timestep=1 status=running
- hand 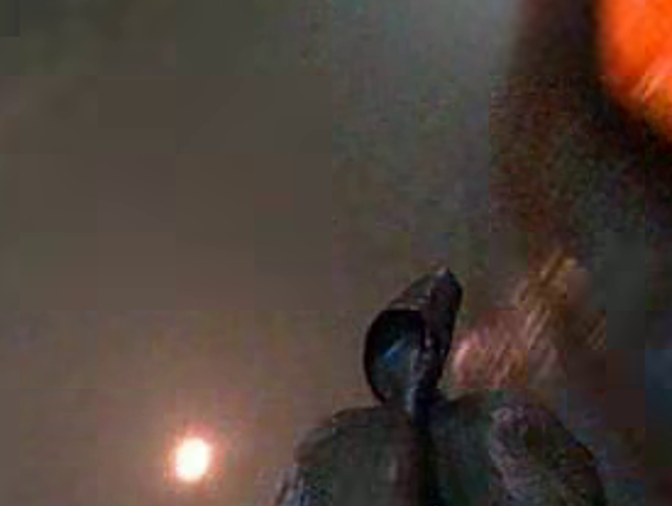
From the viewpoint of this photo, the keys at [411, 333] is 3.9 in away.
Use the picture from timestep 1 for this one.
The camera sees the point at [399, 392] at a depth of 3.8 in.
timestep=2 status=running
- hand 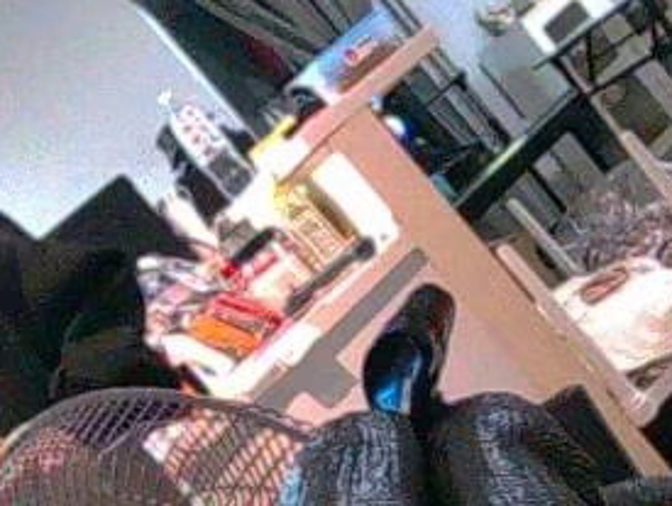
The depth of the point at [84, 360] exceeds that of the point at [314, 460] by 34.0 in.
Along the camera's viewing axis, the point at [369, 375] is 4.1 in out.
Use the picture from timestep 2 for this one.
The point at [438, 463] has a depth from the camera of 3.5 in.
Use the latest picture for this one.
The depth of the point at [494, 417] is 3.7 in.
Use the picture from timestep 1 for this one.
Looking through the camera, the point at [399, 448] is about 3.2 in away.
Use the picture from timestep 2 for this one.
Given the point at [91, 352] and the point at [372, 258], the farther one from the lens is the point at [372, 258].
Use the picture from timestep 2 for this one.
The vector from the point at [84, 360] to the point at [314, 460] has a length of 35.5 in.
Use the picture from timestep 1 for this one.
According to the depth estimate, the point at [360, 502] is 2.9 in from the camera.
